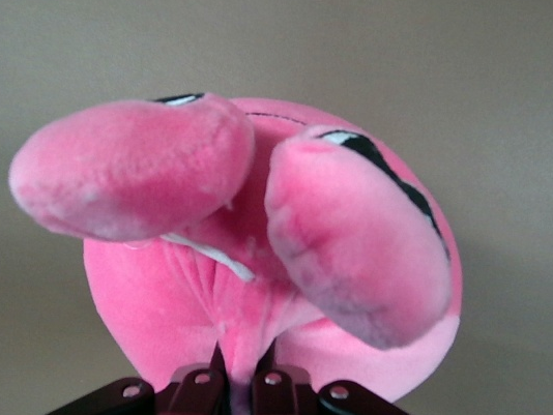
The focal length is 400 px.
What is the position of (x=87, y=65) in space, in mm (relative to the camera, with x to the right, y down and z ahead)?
(-123, -93, 260)

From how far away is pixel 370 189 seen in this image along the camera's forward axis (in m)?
0.118

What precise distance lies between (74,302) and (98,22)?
0.622 feet

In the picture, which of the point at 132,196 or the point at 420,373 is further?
the point at 420,373

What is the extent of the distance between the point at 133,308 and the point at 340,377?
8.6 cm

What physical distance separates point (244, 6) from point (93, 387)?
0.921ft

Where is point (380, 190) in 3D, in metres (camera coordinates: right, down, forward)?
(0.031, -0.005, 0.119)

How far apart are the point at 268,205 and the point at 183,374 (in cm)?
5.8

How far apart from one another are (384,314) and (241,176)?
58 millimetres

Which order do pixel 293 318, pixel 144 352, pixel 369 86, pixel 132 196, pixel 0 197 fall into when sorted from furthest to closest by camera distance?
pixel 0 197 > pixel 369 86 > pixel 144 352 > pixel 293 318 > pixel 132 196

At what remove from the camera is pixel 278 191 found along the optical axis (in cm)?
12.3

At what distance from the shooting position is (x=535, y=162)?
0.251m

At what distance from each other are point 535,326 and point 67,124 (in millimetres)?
294

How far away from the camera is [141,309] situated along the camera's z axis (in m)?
0.160

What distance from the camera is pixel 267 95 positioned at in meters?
0.255

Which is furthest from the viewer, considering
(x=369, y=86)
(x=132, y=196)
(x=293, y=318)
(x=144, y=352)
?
(x=369, y=86)

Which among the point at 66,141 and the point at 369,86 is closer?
the point at 66,141

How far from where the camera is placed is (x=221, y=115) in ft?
0.402

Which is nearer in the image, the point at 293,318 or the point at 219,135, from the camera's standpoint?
the point at 219,135

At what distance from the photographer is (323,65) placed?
251mm

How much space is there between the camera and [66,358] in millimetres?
284

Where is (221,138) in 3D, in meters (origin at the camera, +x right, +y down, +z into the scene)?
(-0.016, -0.020, 0.118)

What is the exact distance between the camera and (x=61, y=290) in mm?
278
